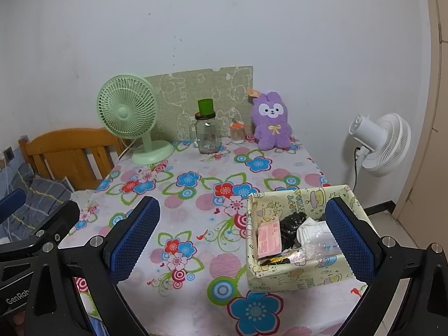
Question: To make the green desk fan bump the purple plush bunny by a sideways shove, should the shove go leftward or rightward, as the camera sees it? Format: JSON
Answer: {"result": "rightward"}

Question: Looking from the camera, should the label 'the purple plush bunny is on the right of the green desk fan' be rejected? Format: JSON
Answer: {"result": "no"}

